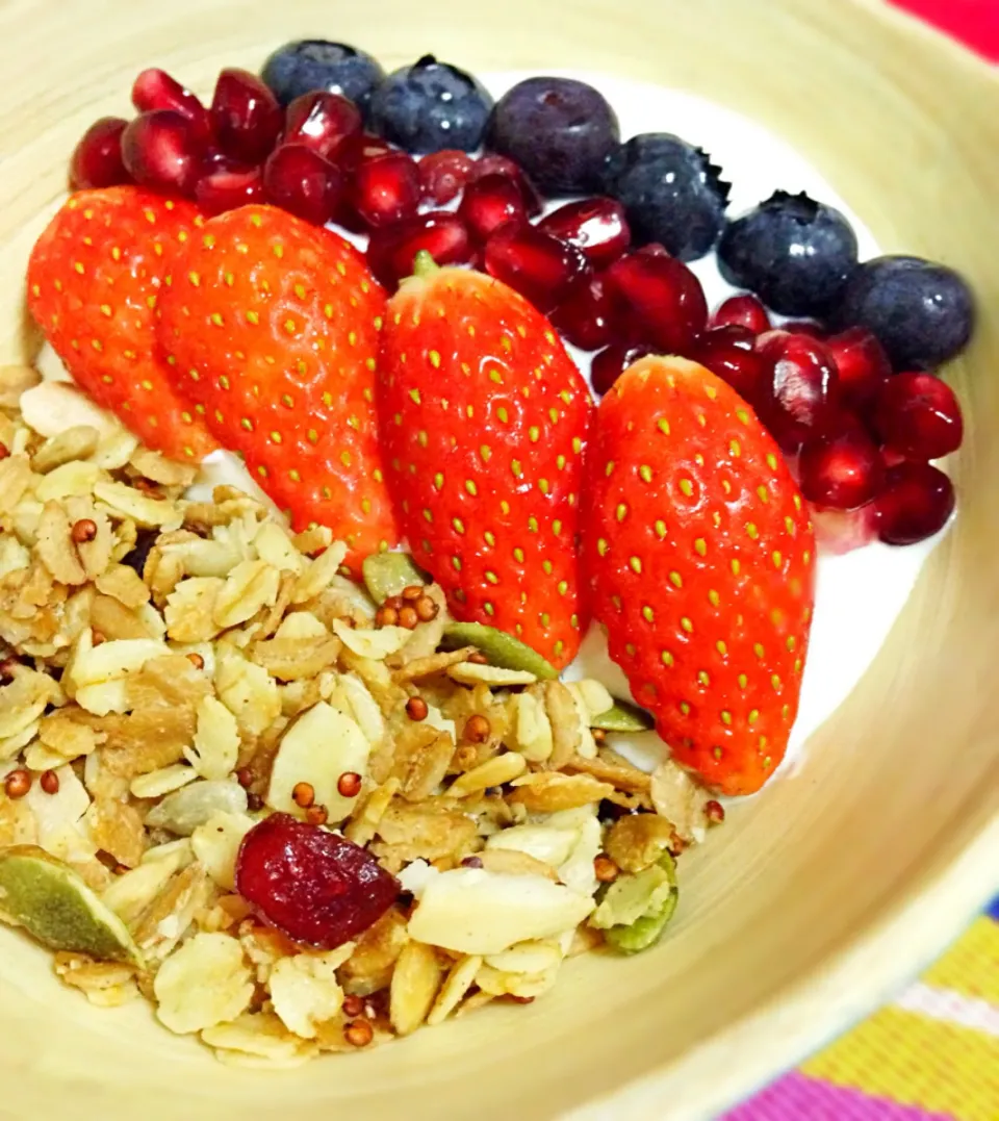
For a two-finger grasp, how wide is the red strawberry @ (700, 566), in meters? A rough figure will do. 0.02 m
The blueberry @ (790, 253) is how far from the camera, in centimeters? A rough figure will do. 19 cm
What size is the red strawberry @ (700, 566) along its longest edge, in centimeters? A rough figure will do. 4 cm
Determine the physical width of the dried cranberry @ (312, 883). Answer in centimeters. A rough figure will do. 1 cm
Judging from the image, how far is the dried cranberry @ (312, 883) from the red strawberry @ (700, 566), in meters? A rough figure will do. 0.05 m
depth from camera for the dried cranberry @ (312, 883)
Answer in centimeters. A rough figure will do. 17 cm
